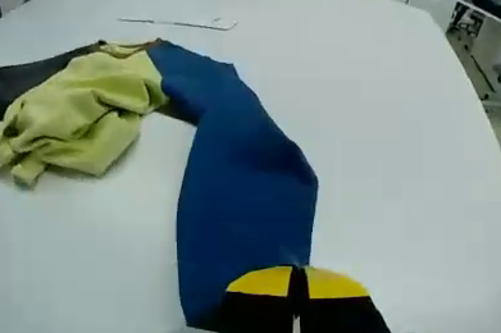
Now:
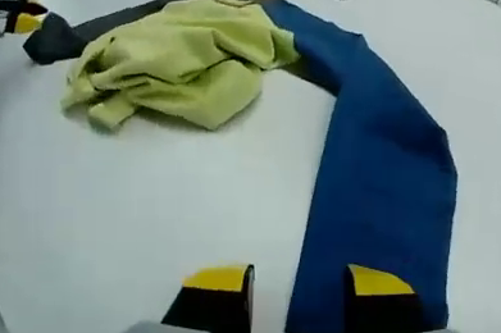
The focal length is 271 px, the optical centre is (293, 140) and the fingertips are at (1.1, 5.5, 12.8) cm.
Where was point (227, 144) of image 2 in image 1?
[110, 187]
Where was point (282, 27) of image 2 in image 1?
[159, 72]
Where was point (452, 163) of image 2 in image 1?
[313, 174]
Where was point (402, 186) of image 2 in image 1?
[260, 200]
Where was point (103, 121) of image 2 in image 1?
[22, 178]
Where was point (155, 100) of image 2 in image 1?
[57, 156]
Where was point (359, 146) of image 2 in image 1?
[216, 171]
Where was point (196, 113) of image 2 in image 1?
[85, 164]
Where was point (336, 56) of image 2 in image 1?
[200, 92]
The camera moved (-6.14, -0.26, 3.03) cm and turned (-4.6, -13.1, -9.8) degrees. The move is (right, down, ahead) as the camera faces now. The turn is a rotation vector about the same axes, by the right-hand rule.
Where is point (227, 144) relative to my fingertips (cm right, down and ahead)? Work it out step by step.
Same point in image 1: (110, 187)
Lens distortion: too large to triangulate
Depth ≈ 19.2 cm
Right of the camera = (x - centre x) × depth / focal length = (227 - 293) × 19.2 / 271 = -4.7 cm
Down from the camera = (y - centre y) × depth / focal length = (144 - 140) × 19.2 / 271 = 0.3 cm
Offset = (right, down, depth) - fingertips = (-4.7, 0.3, 19.2) - (1.1, 5.5, 12.8) = (-5.8, -5.2, 6.4) cm
Between the fingers? no
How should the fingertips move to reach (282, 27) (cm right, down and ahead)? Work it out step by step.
Same point in image 1: (159, 72)
Lens distortion: too large to triangulate
Depth ≈ 29.0 cm
Right of the camera ≈ -1.2 cm
Down from the camera ≈ -13.0 cm
Offset = (right, down, depth) - fingertips = (-1.2, -13.0, 29.0) - (1.1, 5.5, 12.8) = (-2.3, -18.5, 16.2) cm
Between the fingers? no
